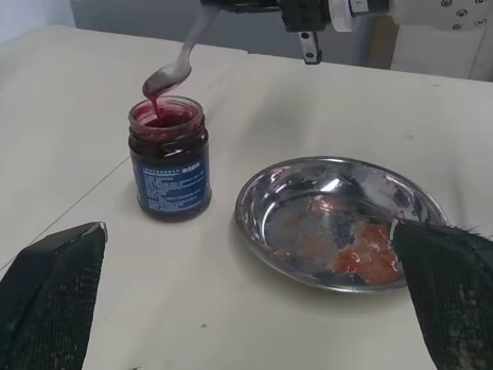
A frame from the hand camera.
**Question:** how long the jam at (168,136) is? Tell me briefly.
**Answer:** It comes to about 90 mm.

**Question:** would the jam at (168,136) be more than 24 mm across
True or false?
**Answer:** true

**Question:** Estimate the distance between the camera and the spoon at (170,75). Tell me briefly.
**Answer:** Close to 296 mm.

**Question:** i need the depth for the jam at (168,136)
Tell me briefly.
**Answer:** The depth is 270 mm.

